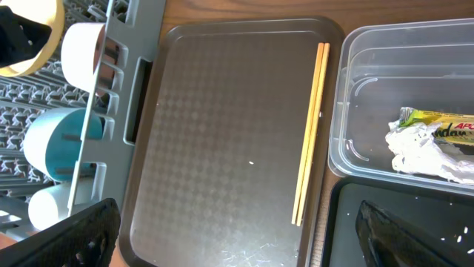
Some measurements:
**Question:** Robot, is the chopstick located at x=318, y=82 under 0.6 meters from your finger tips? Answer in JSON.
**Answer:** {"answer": true}

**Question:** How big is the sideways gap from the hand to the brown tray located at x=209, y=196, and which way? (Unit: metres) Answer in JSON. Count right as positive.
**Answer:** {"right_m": -0.038}

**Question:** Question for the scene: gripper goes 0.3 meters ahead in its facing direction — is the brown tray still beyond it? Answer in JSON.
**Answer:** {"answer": false}

